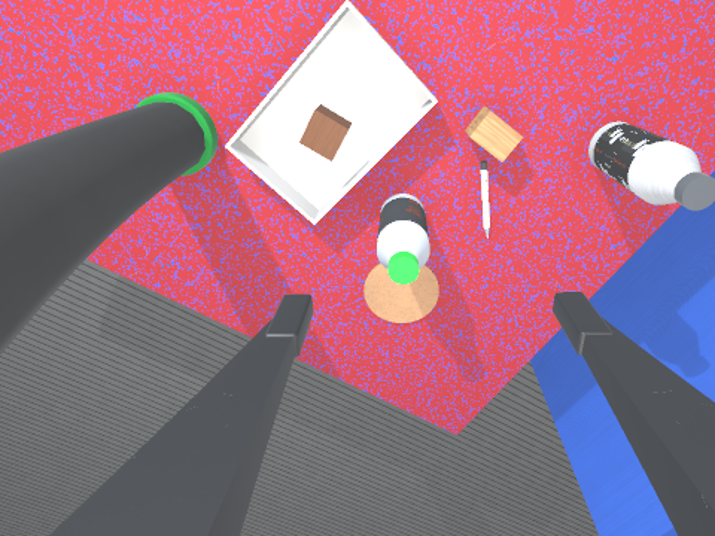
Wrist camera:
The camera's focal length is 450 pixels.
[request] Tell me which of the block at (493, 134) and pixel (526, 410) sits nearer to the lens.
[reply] the block at (493, 134)
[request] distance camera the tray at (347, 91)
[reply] approximately 504 millimetres
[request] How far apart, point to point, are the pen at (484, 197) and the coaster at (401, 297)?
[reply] approximately 176 millimetres
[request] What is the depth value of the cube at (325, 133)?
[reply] approximately 488 millimetres
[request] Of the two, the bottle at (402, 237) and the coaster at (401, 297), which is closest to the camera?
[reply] the bottle
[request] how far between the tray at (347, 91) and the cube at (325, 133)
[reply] approximately 59 millimetres
